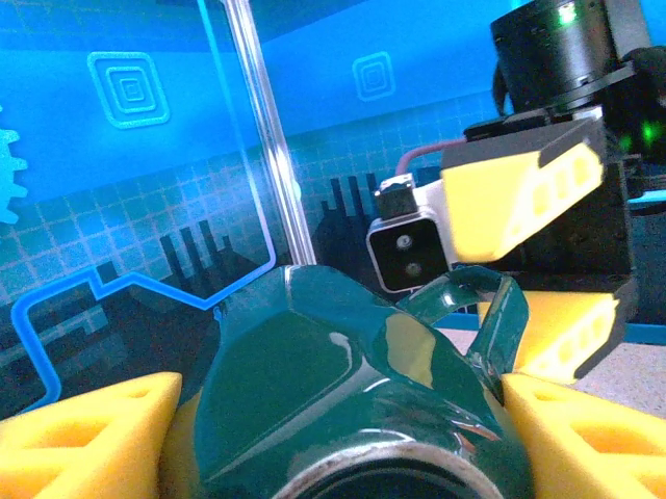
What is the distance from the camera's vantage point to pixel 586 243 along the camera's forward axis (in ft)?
0.60

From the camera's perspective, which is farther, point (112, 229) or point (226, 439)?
point (112, 229)

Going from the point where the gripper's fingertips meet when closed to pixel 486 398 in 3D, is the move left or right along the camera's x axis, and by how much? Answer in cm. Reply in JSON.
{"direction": "right", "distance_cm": 2.7}

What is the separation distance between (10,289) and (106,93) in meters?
0.31

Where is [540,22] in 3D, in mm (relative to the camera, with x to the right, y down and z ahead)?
(98, -107, 188)

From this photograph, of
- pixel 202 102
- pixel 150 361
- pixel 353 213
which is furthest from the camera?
pixel 353 213

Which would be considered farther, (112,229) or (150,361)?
(150,361)

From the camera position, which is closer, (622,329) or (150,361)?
(622,329)

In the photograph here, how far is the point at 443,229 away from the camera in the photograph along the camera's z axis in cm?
22.6

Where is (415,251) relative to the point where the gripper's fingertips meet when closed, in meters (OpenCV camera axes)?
(0.046, -0.033, 0.139)

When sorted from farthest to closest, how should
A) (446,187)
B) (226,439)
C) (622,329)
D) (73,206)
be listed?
(73,206)
(622,329)
(446,187)
(226,439)

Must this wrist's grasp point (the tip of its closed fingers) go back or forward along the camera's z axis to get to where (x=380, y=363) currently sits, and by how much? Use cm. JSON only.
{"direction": "back", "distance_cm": 2.0}

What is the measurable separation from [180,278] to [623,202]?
2.199 feet

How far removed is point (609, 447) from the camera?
0.219 feet

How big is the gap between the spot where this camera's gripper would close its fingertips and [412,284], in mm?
155

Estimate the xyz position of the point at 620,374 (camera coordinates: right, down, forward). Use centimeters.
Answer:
(39.4, 17.2, 54.8)

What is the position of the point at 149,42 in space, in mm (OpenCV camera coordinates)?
(-307, -346, 670)

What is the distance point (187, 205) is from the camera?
724 millimetres

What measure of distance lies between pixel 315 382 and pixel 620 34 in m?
0.22

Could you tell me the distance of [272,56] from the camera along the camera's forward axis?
815 mm

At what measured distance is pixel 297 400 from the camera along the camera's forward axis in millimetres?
66

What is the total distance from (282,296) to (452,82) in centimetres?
67.1

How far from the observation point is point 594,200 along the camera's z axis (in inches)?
6.82

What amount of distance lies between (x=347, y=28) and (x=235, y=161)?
1.069ft

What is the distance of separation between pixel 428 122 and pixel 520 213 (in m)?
0.63

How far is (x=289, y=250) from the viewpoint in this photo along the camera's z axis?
0.95m

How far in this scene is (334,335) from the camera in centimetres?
8.0
